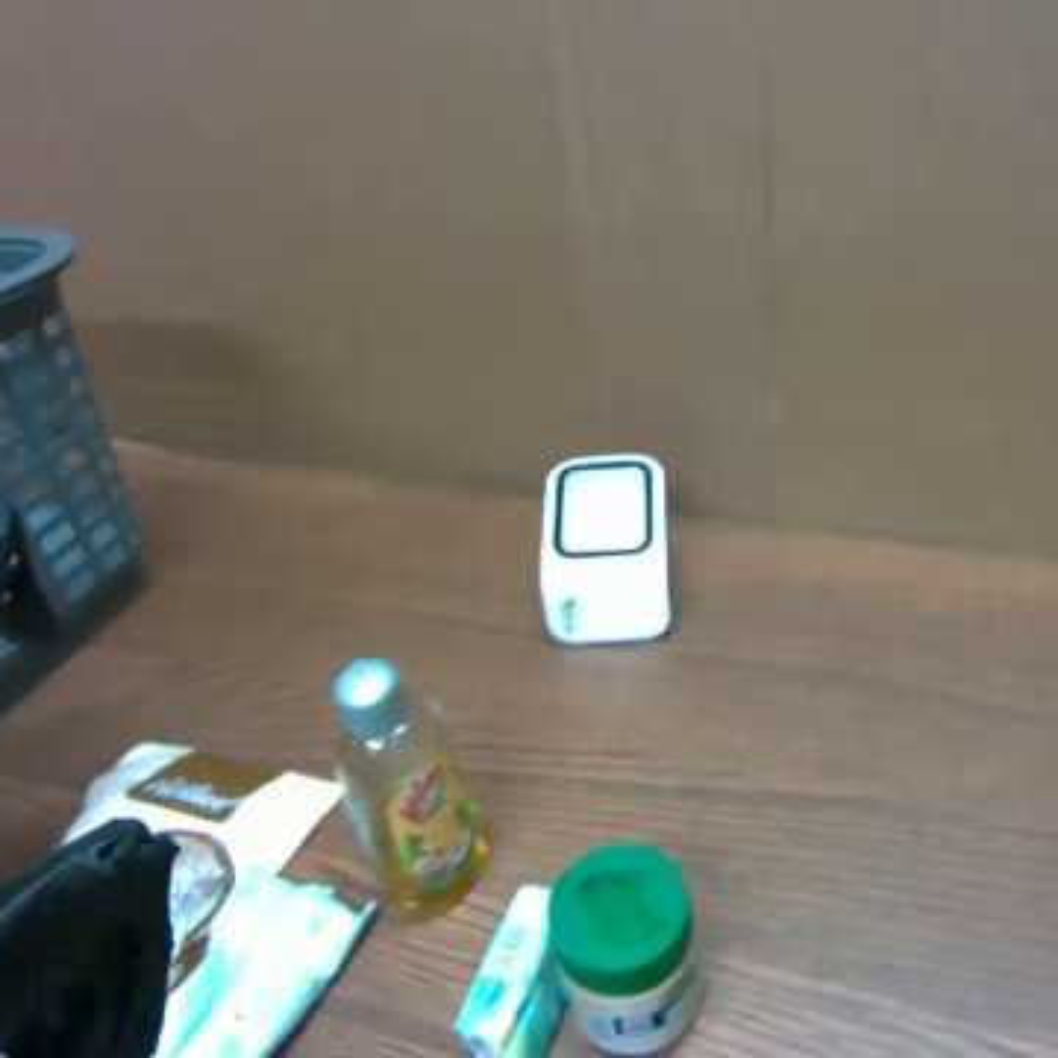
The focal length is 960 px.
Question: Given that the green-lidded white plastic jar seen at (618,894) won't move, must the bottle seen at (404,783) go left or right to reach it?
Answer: right

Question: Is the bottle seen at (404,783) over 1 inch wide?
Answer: Yep

